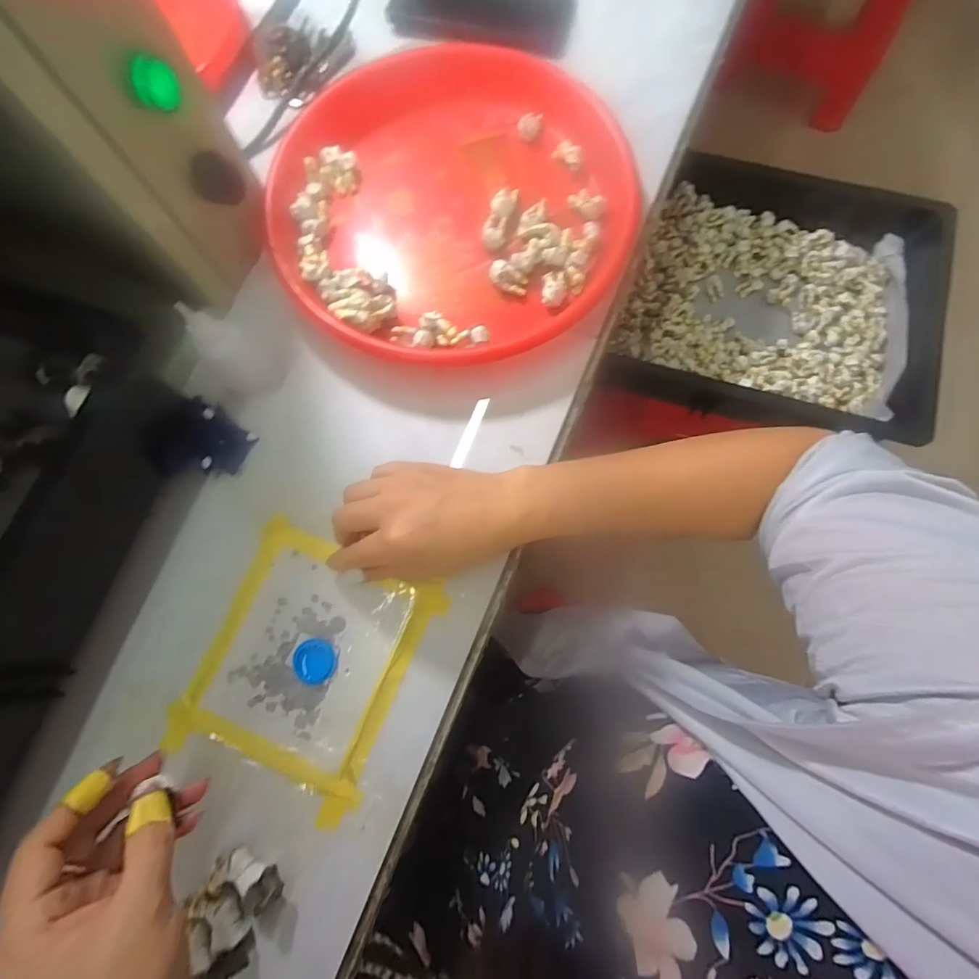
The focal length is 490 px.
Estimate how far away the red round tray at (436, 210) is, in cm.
40.9
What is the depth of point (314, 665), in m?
0.33
